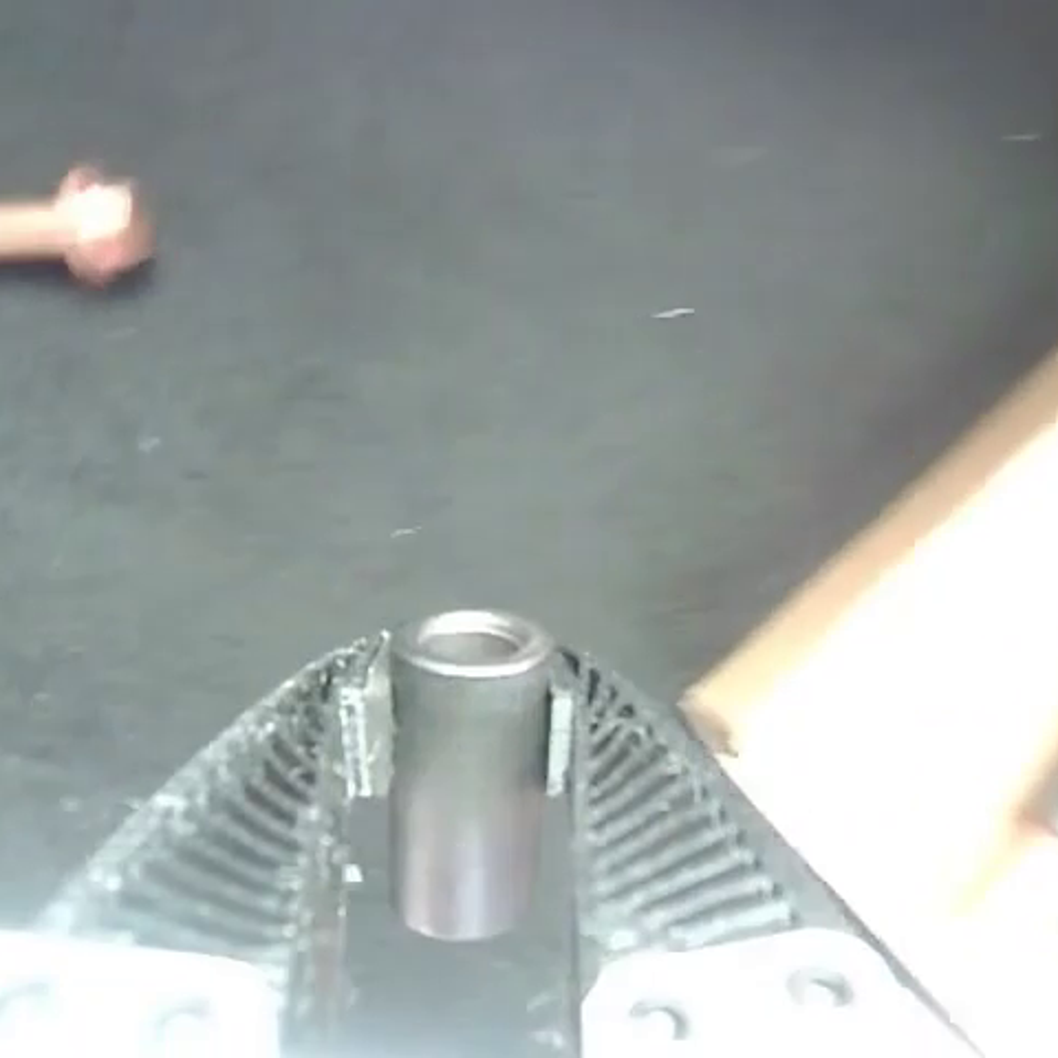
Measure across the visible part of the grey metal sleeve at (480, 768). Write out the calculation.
Real size ≈ 4.2 cm
Opposite edges: (478, 940), (483, 612)
Size in pixels = √((483 − 478)² + (940 − 612)²) = 328 px
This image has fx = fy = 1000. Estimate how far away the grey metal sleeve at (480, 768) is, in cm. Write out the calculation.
Distance from the camera = focal length × real size / size in pixels = 1000 × 4.2 / 328 = 12.8 cm
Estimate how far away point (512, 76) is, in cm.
21.1
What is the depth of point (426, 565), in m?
0.213
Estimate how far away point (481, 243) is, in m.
0.211
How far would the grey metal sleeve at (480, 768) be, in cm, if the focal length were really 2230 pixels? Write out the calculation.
Distance from the camera = focal length × real size / size in pixels = 2230 × 4.2 / 328 = 28.6 cm
